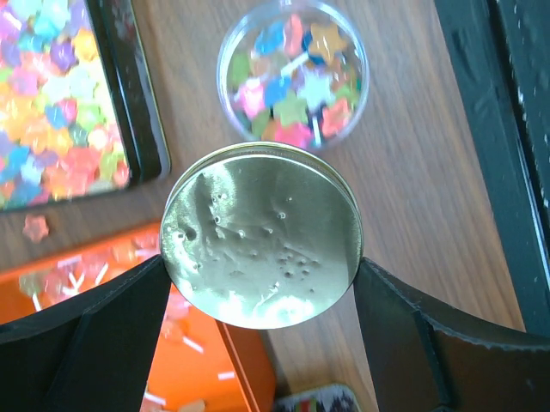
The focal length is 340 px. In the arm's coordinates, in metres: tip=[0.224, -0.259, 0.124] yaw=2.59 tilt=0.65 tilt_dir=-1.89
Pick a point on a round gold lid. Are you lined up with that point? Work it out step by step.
Round gold lid: pixel (262, 236)
Spot straight below the gripper: (262, 263)
Offset right in the picture ~ 0.005 m
Offset up in the picture ~ 0.019 m
Picture right, in the arm's axes = (cos(yaw), sin(yaw)) = (cos(2.59), sin(2.59)) = (-0.852, 0.524)
Picture up, in the arm's axes = (-sin(yaw), cos(yaw)) = (-0.524, -0.852)
Move = offset right * picture right + offset up * picture up = 0.005 * (-0.852, 0.524) + 0.019 * (-0.524, -0.852) = (-0.014, -0.014) m
Goal = tip + move = (0.224, -0.259) + (-0.014, -0.014) = (0.210, -0.273) m
Length of the move = sqrt((-0.014)**2 + (-0.014)**2) = 0.01980 m
Lined up (within 0.02 m)? 0.01980 < 0.02, so yes
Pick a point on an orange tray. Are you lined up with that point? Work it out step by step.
Orange tray: pixel (186, 367)
Spot straight below the gripper: (262, 263)
Offset right in the picture ~ -0.094 m
Offset up in the picture ~ -0.146 m
Picture right, in the arm's axes = (cos(yaw), sin(yaw)) = (cos(2.59), sin(2.59)) = (-0.852, 0.524)
Picture up, in the arm's axes = (-sin(yaw), cos(yaw)) = (-0.524, -0.852)
Move = offset right * picture right + offset up * picture up = -0.094 * (-0.852, 0.524) + (-0.146) * (-0.524, -0.852) = (0.157, 0.075) m
Goal = tip + move = (0.224, -0.259) + (0.157, 0.075) = (0.381, -0.184) m
Length of the move = sqrt(0.157**2 + 0.075**2) = 0.174 m
Lined up (within 0.02 m)? 0.174 >= 0.02, so no
